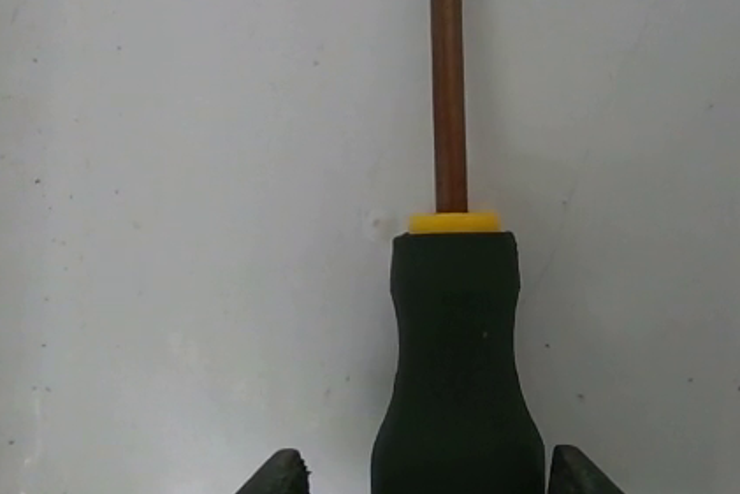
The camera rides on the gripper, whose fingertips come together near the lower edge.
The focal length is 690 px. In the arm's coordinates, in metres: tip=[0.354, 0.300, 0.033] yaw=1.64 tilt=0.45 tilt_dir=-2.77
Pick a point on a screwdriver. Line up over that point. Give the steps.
Screwdriver: at (459, 461)
Spot straight below the gripper: (427, 486)
Offset right in the picture ≈ 0.005 m
Offset up in the picture ≈ 0.006 m
Picture right, in the arm's axes = (cos(yaw), sin(yaw)) = (cos(1.64), sin(1.64)) = (-0.069, 0.998)
Picture up, in the arm's axes = (-sin(yaw), cos(yaw)) = (-0.998, -0.069)
Move = offset right × picture right + offset up × picture up = 0.005 × (-0.069, 0.998) + 0.006 × (-0.998, -0.069) = (-0.006, 0.005) m
New position = tip + move = (0.354, 0.300) + (-0.006, 0.005) = (0.348, 0.305) m
Length of the move = √((-0.006)² + 0.005²) = 0.008 m
Lined up to begin with (within 0.02 m)? 0.008 < 0.02, so yes
